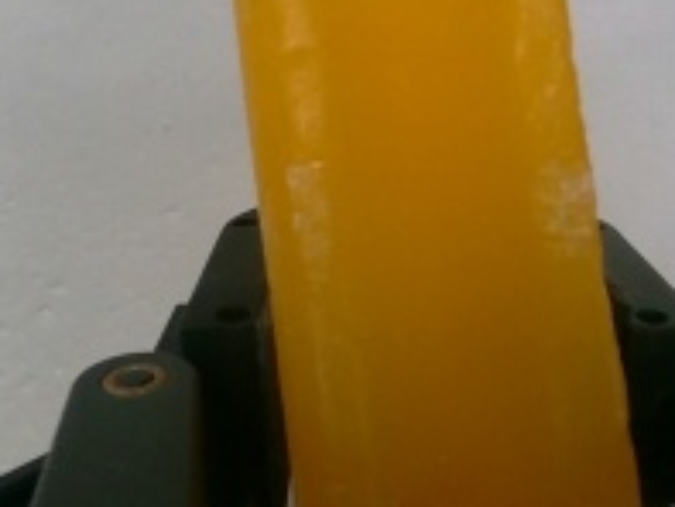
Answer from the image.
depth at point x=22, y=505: 7.3 cm
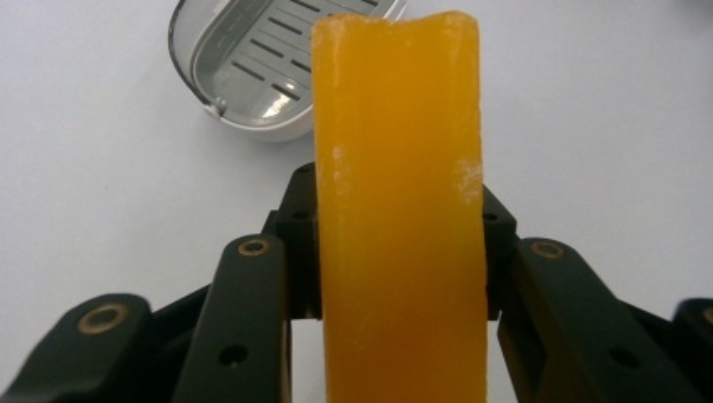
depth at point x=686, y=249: 21.1 cm
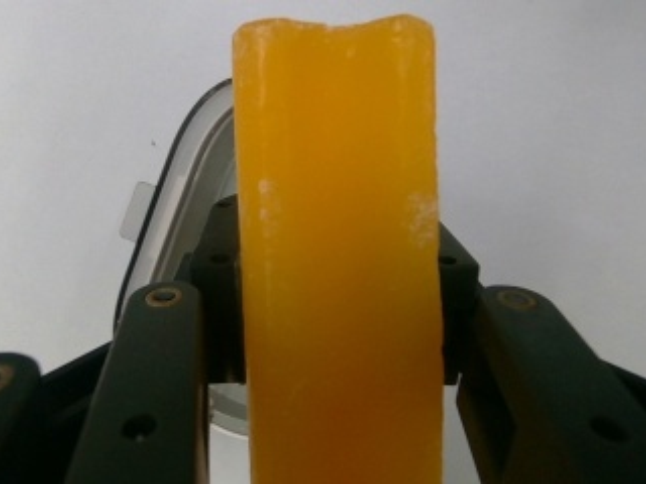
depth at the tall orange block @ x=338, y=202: 7.3 cm
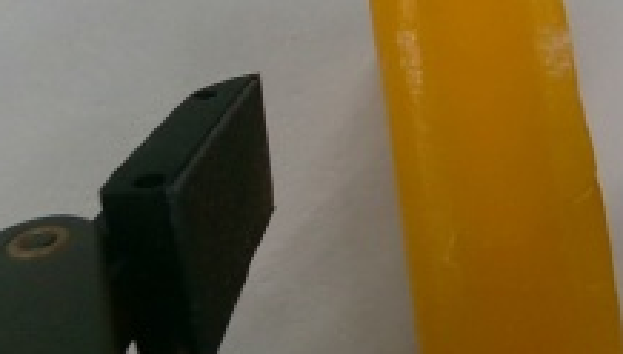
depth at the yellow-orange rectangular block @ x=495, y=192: 8.3 cm
